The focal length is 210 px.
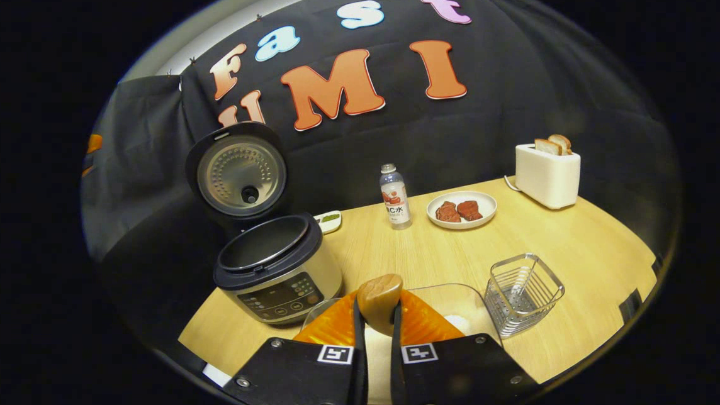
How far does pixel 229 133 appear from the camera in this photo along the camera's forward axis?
0.291 metres

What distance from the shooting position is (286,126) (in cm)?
68.0

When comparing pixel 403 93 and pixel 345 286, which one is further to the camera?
pixel 403 93

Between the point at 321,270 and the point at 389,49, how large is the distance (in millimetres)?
747

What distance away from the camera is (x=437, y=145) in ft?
2.073

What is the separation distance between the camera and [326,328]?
0.087m

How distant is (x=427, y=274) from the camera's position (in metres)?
0.331

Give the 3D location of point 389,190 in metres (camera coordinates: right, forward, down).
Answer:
(0.074, 0.496, -0.033)

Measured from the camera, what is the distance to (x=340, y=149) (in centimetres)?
69.3

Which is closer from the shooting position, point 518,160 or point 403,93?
point 518,160

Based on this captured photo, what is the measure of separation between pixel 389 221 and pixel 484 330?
43.7 cm

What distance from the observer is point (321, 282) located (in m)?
0.286

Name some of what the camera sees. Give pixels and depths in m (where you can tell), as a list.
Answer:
- white toaster [549, 173]: 0.325 m
- bottle [396, 197]: 0.497 m
- small dish [328, 220]: 0.716 m
- wooden table [569, 248]
- rice cooker [279, 273]: 0.240 m
- wire chopstick holder [523, 292]

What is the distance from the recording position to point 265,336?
0.263 m

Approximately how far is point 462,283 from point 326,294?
22.5 centimetres

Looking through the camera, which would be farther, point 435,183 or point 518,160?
point 435,183

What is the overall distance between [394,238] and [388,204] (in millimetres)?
102

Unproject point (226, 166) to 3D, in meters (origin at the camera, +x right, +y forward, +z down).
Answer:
(-0.274, 0.344, -0.081)
